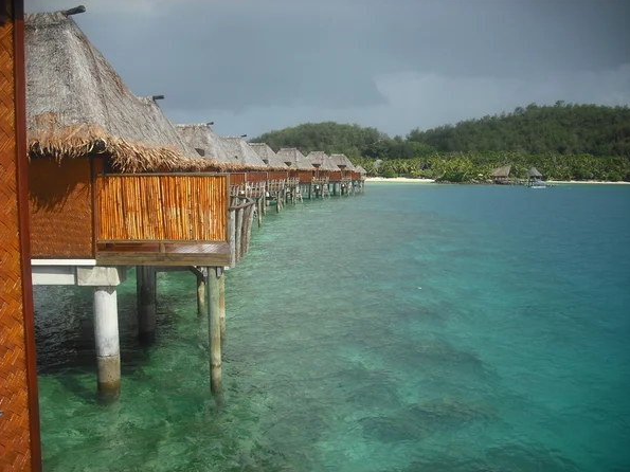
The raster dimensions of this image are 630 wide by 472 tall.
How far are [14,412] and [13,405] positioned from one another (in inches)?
1.8

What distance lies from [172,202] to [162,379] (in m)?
3.42

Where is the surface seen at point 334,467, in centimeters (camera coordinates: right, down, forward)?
(24, 297, 710)

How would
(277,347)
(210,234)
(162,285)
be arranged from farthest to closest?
(162,285)
(277,347)
(210,234)

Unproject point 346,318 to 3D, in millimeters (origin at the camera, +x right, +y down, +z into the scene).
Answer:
(764, 1974, 13312)

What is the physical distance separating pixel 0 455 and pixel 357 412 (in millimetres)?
5756

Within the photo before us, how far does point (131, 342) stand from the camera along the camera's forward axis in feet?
34.9

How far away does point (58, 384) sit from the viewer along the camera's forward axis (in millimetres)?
8816

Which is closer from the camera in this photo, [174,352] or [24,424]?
[24,424]

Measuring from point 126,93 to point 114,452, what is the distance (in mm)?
5792

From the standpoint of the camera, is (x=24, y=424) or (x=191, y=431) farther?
(x=191, y=431)

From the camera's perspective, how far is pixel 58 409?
8144 millimetres

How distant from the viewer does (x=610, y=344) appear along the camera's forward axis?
1247 cm

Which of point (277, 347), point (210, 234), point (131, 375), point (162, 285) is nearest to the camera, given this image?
point (210, 234)

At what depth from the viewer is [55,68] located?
25.8ft

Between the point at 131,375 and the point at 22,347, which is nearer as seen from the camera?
the point at 22,347

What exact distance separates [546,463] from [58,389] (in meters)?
7.29

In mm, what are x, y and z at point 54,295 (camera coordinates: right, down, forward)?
(-6420, 1474, 13639)

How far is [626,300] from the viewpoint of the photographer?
1651 cm

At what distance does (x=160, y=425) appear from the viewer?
7.85 metres

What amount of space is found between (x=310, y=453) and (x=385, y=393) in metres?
2.28

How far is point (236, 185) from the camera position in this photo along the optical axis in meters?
26.6

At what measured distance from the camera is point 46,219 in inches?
294
